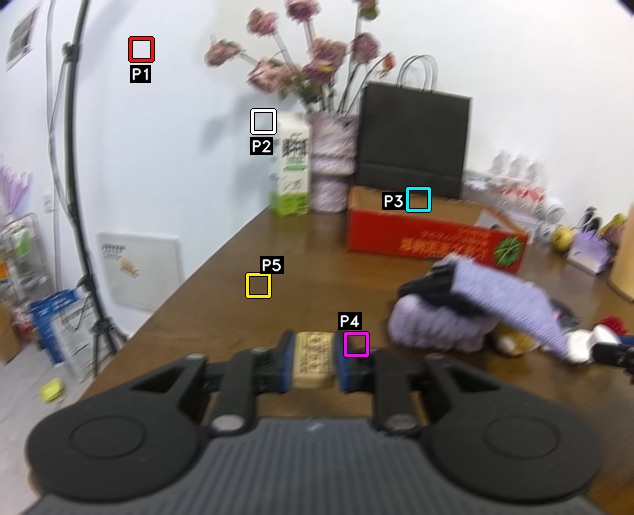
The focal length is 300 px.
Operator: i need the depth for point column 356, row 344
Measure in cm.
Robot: 27.2
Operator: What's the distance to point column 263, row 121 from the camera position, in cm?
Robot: 73.7
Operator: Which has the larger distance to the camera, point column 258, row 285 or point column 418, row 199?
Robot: point column 418, row 199
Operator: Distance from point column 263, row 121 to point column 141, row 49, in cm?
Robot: 54.9
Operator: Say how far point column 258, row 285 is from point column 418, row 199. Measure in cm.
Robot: 45.1
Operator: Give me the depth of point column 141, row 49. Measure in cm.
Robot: 66.1
